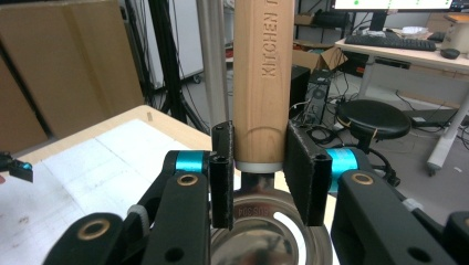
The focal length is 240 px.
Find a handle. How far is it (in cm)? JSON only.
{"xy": [262, 16], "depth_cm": 9.2}
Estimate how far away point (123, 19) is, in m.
1.90
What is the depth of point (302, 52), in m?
2.55
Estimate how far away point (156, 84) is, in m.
2.07
